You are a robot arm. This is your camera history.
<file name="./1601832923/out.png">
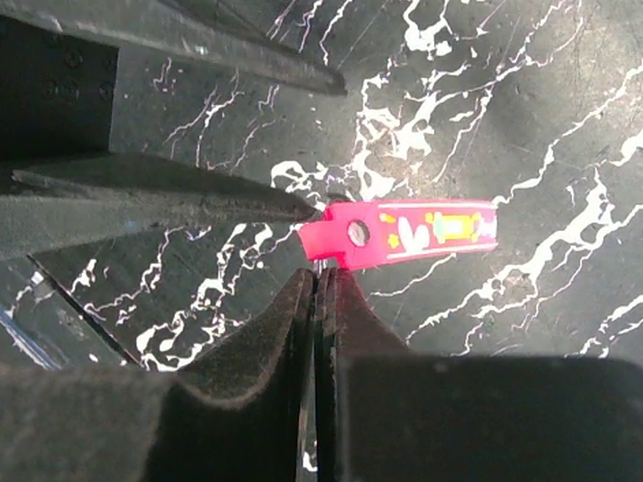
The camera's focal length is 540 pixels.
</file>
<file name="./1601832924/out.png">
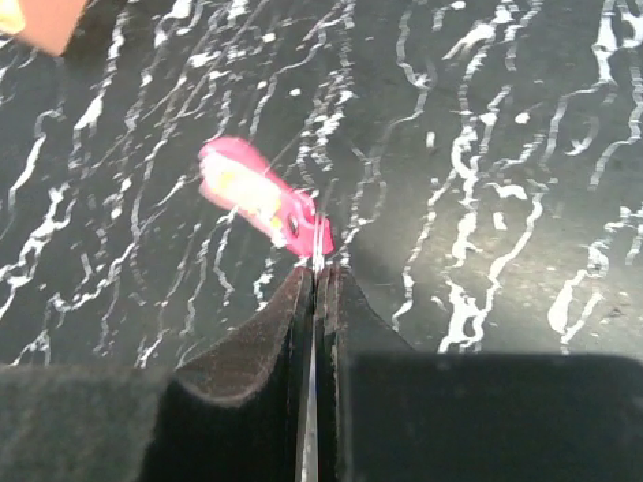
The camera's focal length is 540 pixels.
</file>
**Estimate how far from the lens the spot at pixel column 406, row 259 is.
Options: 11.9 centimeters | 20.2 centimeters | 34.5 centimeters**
34.5 centimeters

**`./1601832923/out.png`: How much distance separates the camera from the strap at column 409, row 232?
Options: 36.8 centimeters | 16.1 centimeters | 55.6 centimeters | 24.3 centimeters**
16.1 centimeters

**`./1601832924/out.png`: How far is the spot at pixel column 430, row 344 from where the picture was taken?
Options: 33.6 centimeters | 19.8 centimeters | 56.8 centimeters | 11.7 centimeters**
33.6 centimeters

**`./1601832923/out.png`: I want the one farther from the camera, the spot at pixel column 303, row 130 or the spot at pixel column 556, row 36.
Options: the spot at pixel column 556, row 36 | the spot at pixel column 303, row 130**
the spot at pixel column 303, row 130

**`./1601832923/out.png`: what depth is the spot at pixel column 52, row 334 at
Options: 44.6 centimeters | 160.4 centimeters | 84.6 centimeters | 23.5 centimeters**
44.6 centimeters

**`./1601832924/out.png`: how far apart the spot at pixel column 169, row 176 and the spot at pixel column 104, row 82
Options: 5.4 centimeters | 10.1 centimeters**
10.1 centimeters

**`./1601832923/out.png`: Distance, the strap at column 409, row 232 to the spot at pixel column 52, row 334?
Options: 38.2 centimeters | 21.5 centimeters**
38.2 centimeters

